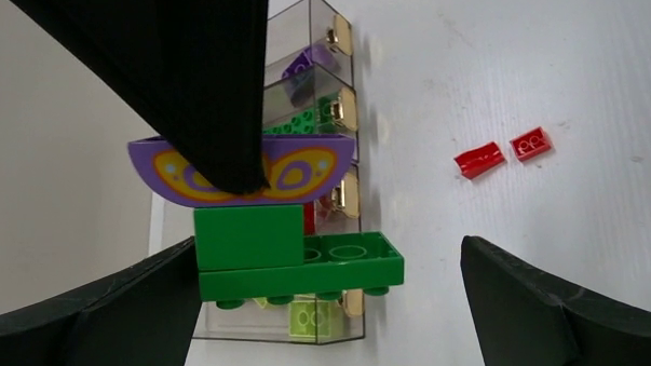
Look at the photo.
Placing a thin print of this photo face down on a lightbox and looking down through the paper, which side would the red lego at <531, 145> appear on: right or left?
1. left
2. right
1
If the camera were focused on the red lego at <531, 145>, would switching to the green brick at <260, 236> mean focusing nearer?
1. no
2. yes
2
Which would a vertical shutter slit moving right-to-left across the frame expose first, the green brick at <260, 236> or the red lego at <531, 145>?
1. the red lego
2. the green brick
1
